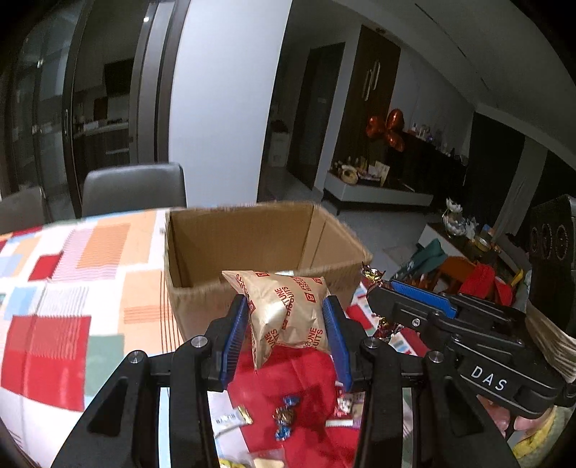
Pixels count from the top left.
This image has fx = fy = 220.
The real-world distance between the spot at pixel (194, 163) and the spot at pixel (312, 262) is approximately 1.14 meters.
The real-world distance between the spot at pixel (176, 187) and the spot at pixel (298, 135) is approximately 3.04 meters.
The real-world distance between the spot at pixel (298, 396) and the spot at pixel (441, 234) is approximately 1.96 meters.
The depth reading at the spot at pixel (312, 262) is 0.39 meters.
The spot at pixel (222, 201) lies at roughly 1.44 meters from the camera.
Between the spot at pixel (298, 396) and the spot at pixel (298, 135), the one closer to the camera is the spot at pixel (298, 396).
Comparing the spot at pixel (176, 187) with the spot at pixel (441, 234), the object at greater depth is the spot at pixel (441, 234).
